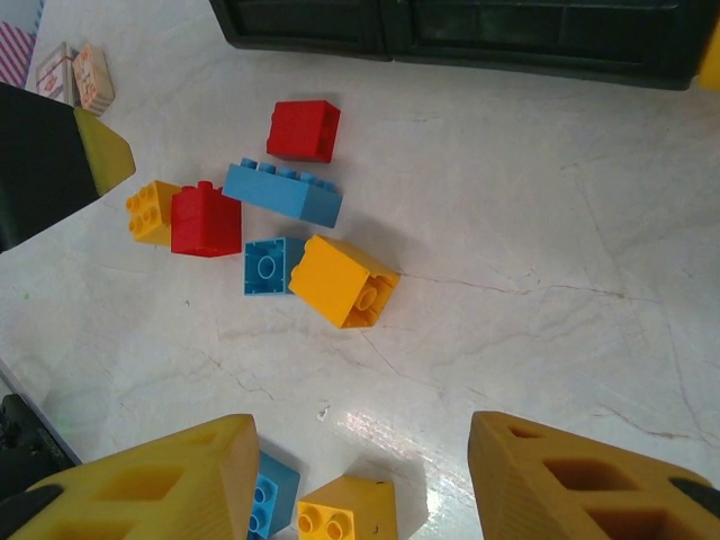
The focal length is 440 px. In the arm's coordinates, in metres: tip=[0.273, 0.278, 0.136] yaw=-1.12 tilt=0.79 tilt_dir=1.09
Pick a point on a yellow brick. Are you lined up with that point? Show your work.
Yellow brick: pixel (339, 278)
Going straight down, the gripper lands at: (502, 383)
Gap right in the picture ≈ -0.065 m
Gap up in the picture ≈ 0.049 m
Picture right, in the arm's axes = (cos(yaw), sin(yaw)) = (cos(-1.12), sin(-1.12)) = (0.436, -0.900)
Picture up, in the arm's axes = (-sin(yaw), cos(yaw)) = (0.900, 0.436)
Move = gap right · picture right + gap up · picture up = -0.065 · (0.436, -0.900) + 0.049 · (0.900, 0.436) = (0.016, 0.080) m
Target = tip + move = (0.273, 0.278) + (0.016, 0.080) = (0.289, 0.358) m
Length of the move = √(0.016² + 0.080²) = 0.082 m
Lined up (within 0.02 m)? 0.082 ≥ 0.02, so no
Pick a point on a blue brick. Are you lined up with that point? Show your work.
Blue brick: pixel (306, 197)
Going straight down, the gripper lands at: (502, 383)
Gap right in the picture ≈ -0.085 m
Gap up in the picture ≈ 0.092 m
Picture right, in the arm's axes = (cos(yaw), sin(yaw)) = (cos(-1.12), sin(-1.12)) = (0.436, -0.900)
Picture up, in the arm's axes = (-sin(yaw), cos(yaw)) = (0.900, 0.436)
Move = gap right · picture right + gap up · picture up = -0.085 · (0.436, -0.900) + 0.092 · (0.900, 0.436) = (0.046, 0.117) m
Target = tip + move = (0.273, 0.278) + (0.046, 0.117) = (0.319, 0.395) m
Length of the move = √(0.046² + 0.117²) = 0.126 m
Lined up (within 0.02 m)? 0.126 ≥ 0.02, so no
